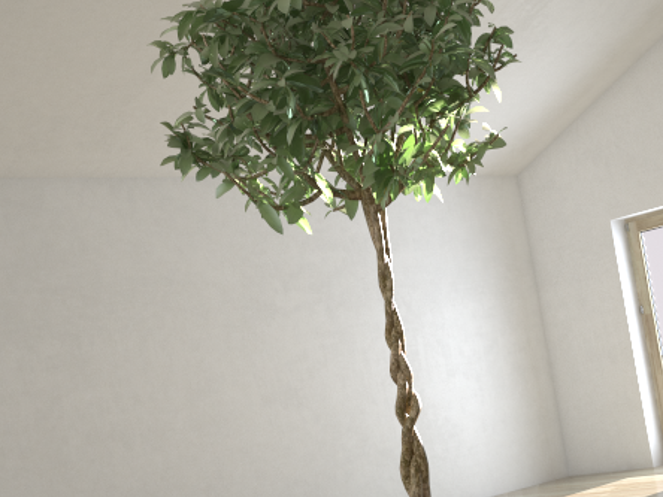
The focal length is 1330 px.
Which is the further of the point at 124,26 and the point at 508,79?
the point at 508,79

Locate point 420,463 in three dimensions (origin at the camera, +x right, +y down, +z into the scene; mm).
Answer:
(181, 447, 2759)

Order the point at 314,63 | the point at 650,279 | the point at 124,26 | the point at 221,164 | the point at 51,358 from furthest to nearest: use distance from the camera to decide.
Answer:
the point at 650,279
the point at 51,358
the point at 124,26
the point at 221,164
the point at 314,63

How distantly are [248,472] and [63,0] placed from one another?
3644 millimetres

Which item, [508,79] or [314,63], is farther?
[508,79]

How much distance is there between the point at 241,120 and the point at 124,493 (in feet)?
22.3

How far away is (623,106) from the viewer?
36.1 feet

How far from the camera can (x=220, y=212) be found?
10.0 m

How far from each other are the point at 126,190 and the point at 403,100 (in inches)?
275

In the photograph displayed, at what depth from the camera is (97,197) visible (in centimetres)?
945

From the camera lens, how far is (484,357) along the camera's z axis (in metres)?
11.3

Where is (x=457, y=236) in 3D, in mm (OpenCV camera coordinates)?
(1073, -106, 11418)

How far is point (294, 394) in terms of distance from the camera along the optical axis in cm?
1008

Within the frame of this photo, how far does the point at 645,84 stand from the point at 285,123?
28.5 ft

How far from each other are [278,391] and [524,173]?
336 centimetres

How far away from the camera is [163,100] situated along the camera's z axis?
8937 mm

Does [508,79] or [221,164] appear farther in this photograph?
[508,79]

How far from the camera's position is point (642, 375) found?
1106cm

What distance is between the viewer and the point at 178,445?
942 cm

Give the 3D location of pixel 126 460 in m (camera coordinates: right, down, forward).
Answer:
(-1.34, 1.42, 9.17)

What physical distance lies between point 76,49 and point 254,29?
19.2ft

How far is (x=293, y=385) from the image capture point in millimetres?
10085

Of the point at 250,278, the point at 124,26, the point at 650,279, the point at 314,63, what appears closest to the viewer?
the point at 314,63
